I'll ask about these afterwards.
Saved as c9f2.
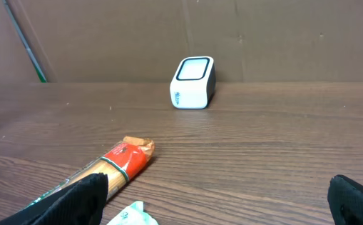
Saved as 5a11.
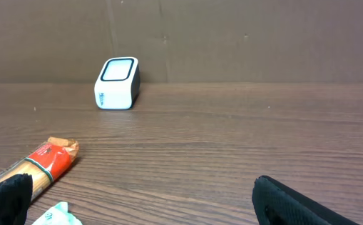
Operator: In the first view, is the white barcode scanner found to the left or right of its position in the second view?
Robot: Right.
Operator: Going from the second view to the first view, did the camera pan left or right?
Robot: Left.
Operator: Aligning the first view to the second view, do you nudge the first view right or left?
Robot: Left.
